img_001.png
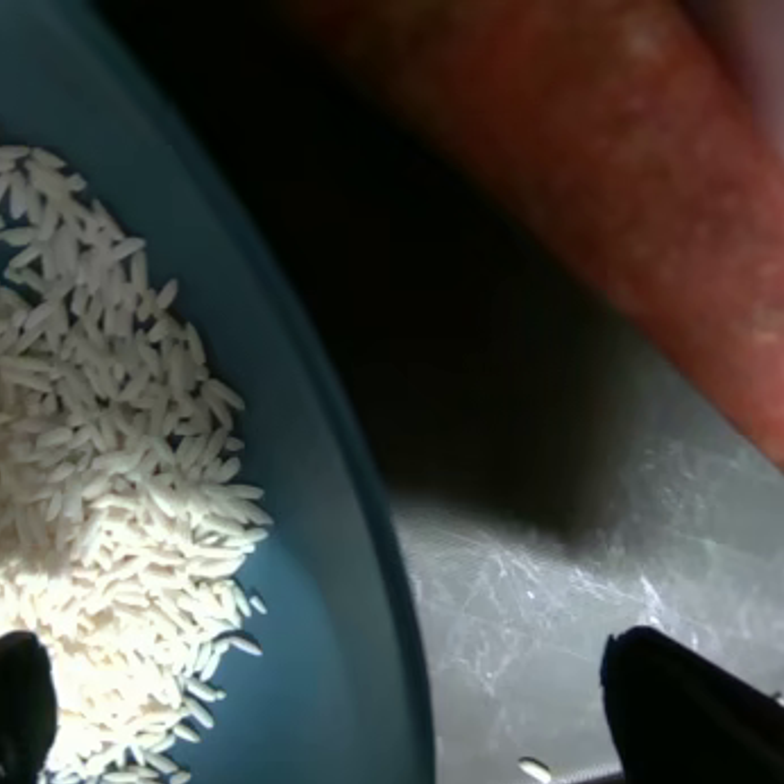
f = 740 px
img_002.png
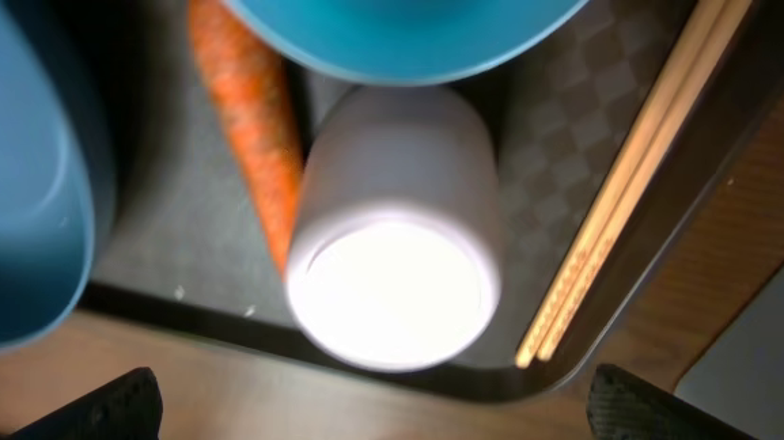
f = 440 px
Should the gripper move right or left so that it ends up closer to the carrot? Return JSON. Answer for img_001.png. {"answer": "right"}
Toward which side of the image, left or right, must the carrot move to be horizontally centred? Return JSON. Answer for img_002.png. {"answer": "right"}
